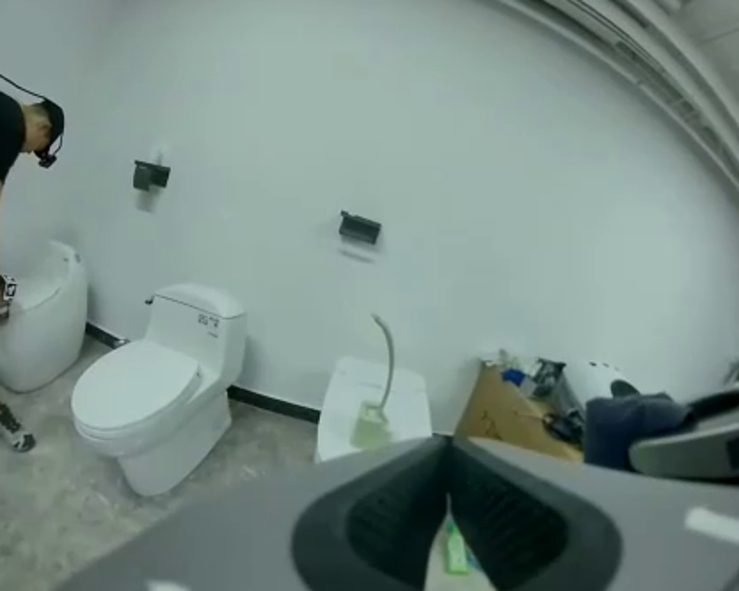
- distance to pixel (615, 270) minus distance to the brush @ (372, 426): 0.404 metres
- distance to pixel (313, 380) minus distance to pixel (505, 233): 0.232 metres
- distance from camera to pixel (372, 94): 1.107 metres
